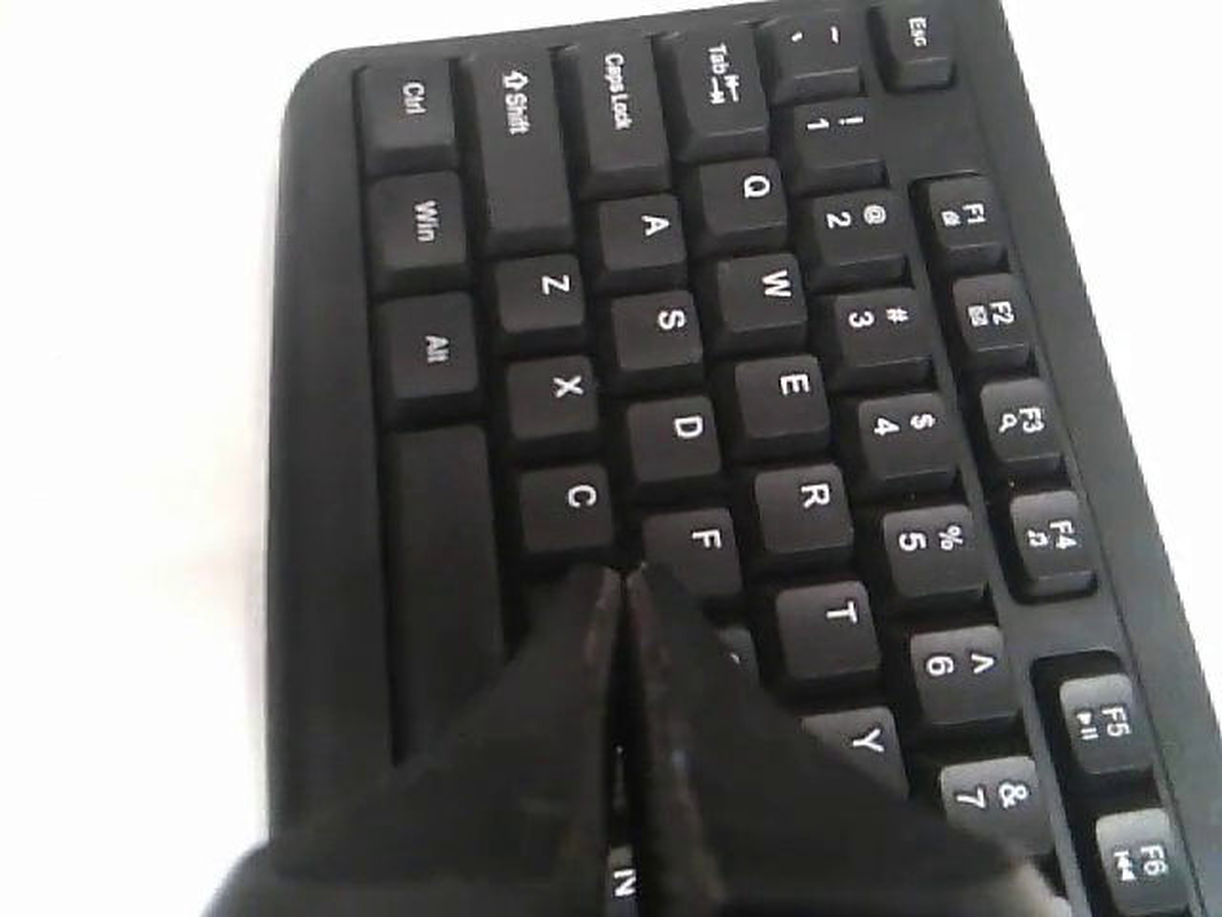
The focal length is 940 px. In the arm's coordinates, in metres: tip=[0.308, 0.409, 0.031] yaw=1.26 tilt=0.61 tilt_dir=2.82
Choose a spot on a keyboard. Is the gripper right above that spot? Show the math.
Keyboard: pixel (764, 383)
Going straight down, the gripper lands at: (614, 681)
Offset right in the picture ≈ 0.025 m
Offset up in the picture ≈ 0.049 m
Picture right, in the arm's axes = (cos(yaw), sin(yaw)) = (cos(1.26), sin(1.26)) = (0.306, 0.952)
Picture up, in the arm's axes = (-sin(yaw), cos(yaw)) = (-0.952, 0.306)
Move = offset right * picture right + offset up * picture up = 0.025 * (0.306, 0.952) + 0.049 * (-0.952, 0.306) = (-0.039, 0.039) m
Target = tip + move = (0.308, 0.409) + (-0.039, 0.039) = (0.269, 0.448) m
Distance to move = sqrt((-0.039)^2 + 0.039^2) = 0.055 m
Lined up (within 0.02 m)? 0.055 >= 0.02, so no
